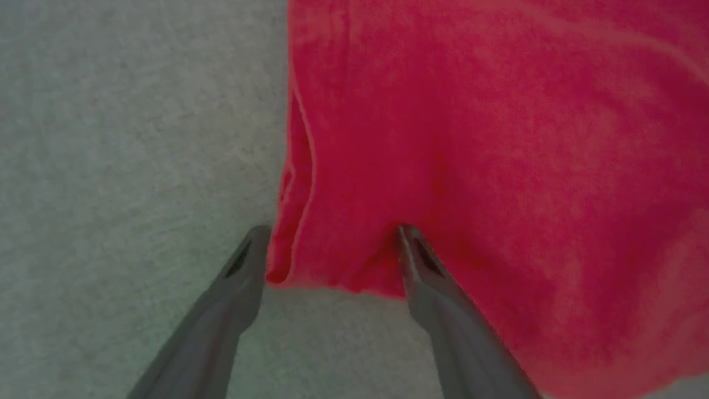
Determine whether the garment at pixel 512,127 is positioned at a distance of less than 2.1 inches from the camera. Write 1 for yes and 0 for no.
Answer:
0
Determine whether the surface at 309,337 is positioned at a distance of less than 5.6 inches from the camera. Write 1 for yes and 0 for no.
Answer:
1
Determine whether the surface at 363,310 is positioned at a distance of less than 6.3 inches from the camera. Write 1 for yes and 0 for no.
Answer:
1
Determine whether the surface at 133,78 is positioned at a distance of less than 2 inches from the camera. Write 1 for yes and 0 for no.
Answer:
0
Determine whether the surface at 317,28 is positioned at a distance of less than 2 inches from the camera. Write 1 for yes and 0 for no.
Answer:
0
Determine whether the surface at 136,0 is positioned at a distance of less than 9.1 inches from the camera. Write 1 for yes and 0 for no.
Answer:
1
If you stretched a string from the garment at pixel 512,127 straight to the surface at 317,28, how long would it be? No need to be exact.
Answer:
Approximately 3 inches.
